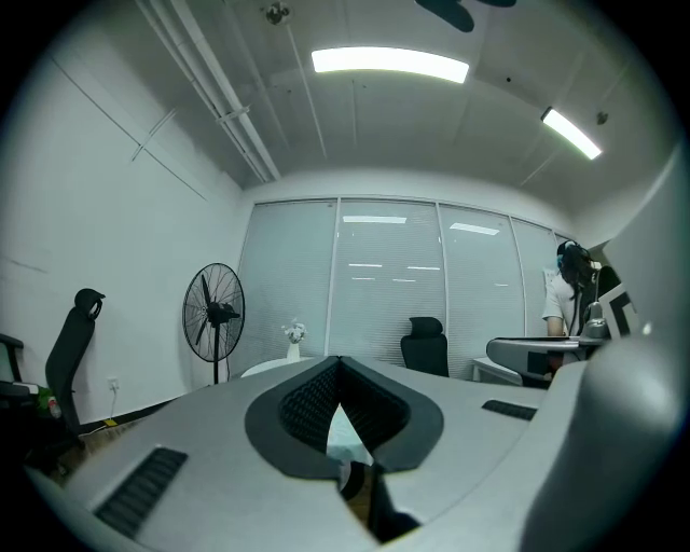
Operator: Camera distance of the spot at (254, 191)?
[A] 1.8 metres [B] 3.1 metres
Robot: A
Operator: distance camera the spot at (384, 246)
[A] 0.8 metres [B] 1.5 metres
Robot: B
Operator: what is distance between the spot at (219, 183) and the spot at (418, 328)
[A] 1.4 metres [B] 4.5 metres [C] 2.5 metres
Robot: C
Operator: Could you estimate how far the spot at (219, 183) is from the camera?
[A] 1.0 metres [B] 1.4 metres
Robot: B
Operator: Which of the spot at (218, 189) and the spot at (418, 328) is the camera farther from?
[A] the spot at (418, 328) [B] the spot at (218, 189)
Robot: B
